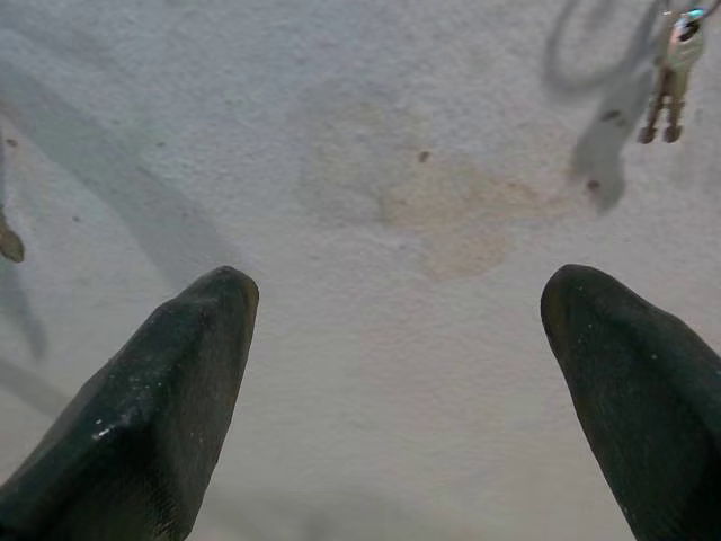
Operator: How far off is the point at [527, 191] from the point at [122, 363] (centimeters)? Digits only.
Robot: 14.4
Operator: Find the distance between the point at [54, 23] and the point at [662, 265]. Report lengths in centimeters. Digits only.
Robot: 22.8
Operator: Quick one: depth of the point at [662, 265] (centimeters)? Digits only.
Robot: 18.0
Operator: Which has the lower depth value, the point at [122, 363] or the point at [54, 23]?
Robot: point at [122, 363]
